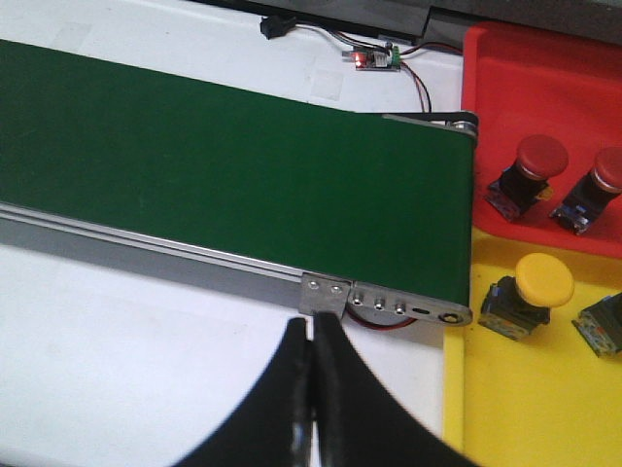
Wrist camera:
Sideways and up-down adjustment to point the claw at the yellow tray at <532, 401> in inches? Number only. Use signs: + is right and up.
+6.2, -6.8
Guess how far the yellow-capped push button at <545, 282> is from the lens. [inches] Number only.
12.4
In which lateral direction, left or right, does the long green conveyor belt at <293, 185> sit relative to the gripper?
left
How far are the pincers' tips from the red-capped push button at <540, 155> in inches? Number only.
12.4
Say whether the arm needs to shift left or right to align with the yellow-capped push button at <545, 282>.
right
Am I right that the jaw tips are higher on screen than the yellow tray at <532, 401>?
yes
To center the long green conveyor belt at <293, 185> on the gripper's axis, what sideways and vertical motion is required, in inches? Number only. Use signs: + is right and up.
-0.6, -1.1
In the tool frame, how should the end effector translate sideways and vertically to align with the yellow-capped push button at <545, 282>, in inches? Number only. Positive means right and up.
+5.9, -3.0
